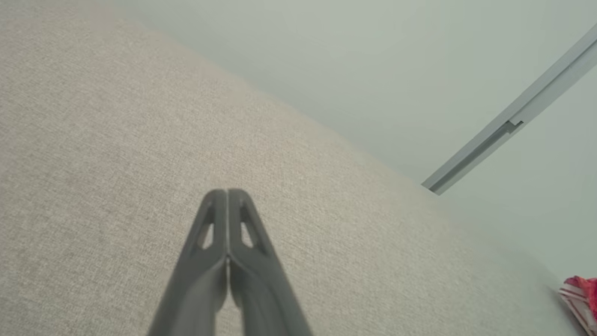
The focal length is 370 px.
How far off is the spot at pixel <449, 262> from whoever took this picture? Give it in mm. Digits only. 408
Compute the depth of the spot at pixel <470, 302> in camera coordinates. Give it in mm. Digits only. 372
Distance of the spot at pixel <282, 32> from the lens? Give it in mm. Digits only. 718
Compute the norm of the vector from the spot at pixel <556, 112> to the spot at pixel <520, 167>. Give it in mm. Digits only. 139
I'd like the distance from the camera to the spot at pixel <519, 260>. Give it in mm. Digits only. 587
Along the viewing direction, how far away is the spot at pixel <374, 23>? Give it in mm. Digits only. 726
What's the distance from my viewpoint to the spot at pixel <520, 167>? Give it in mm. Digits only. 936
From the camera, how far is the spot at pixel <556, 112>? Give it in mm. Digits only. 868
